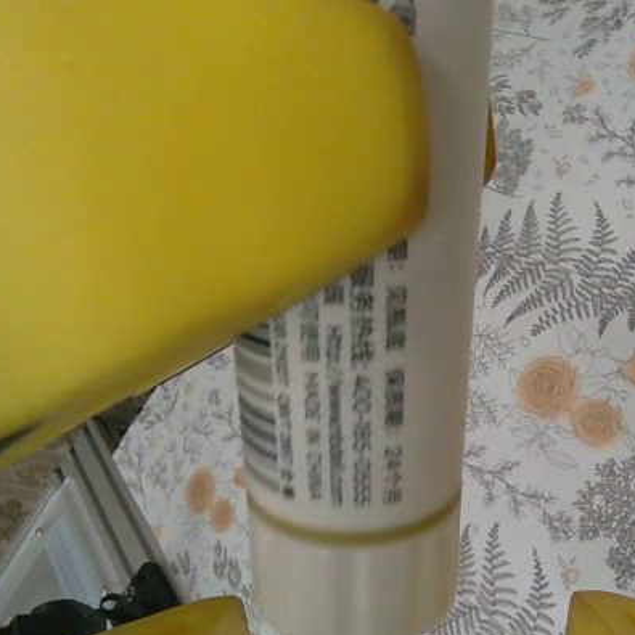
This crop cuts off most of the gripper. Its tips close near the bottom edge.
Compute the displacement from the fingertips to the white glue stick at [354, 378] in the end-effector frame. Use centimeters. -> left 0.5, up 4.9 and back 1.9
